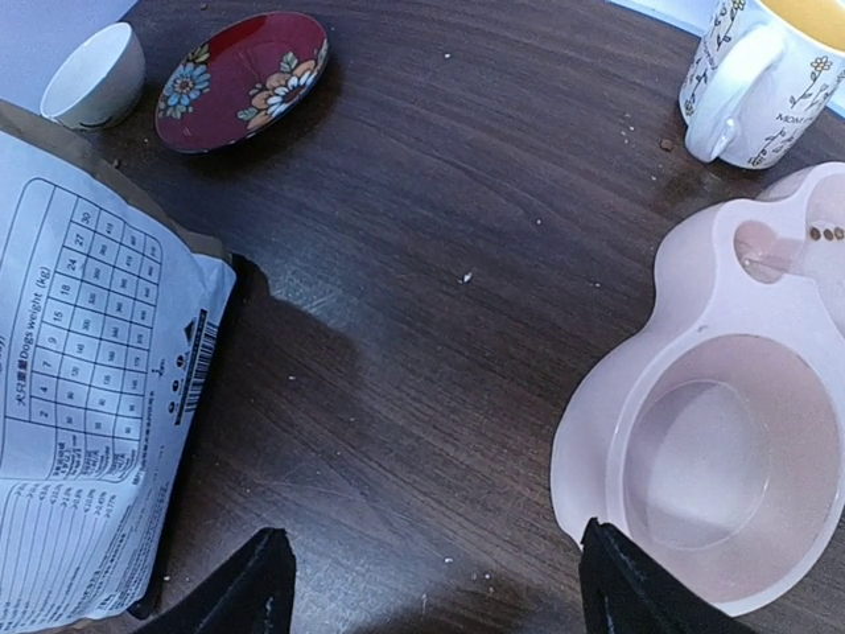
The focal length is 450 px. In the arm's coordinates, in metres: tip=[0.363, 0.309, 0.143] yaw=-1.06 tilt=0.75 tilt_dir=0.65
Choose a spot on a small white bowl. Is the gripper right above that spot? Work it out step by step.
Small white bowl: pixel (95, 89)
Spot straight below the gripper: (468, 501)
Offset right in the image ≈ -0.289 m
Offset up in the image ≈ 0.292 m
Image right, in the arm's axes = (cos(yaw), sin(yaw)) = (cos(-1.06), sin(-1.06)) = (0.489, -0.872)
Image up, in the arm's axes = (-sin(yaw), cos(yaw)) = (0.872, 0.489)
Move = offset right × image right + offset up × image up = -0.289 × (0.489, -0.872) + 0.292 × (0.872, 0.489) = (0.113, 0.395) m
Target = tip + move = (0.363, 0.309) + (0.113, 0.395) = (0.476, 0.704) m
Length of the move = √(0.113² + 0.395²) = 0.411 m
Lined up (within 0.02 m)? 0.411 ≥ 0.02, so no
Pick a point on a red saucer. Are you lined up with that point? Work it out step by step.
Red saucer: pixel (239, 82)
Spot straight below the gripper: (468, 501)
Offset right in the image ≈ -0.170 m
Offset up in the image ≈ 0.303 m
Image right, in the arm's axes = (cos(yaw), sin(yaw)) = (cos(-1.06), sin(-1.06)) = (0.489, -0.872)
Image up, in the arm's axes = (-sin(yaw), cos(yaw)) = (0.872, 0.489)
Move = offset right × image right + offset up × image up = -0.170 × (0.489, -0.872) + 0.303 × (0.872, 0.489) = (0.181, 0.296) m
Target = tip + move = (0.363, 0.309) + (0.181, 0.296) = (0.544, 0.605) m
Length of the move = √(0.181² + 0.296²) = 0.347 m
Lined up (within 0.02 m)? 0.347 ≥ 0.02, so no
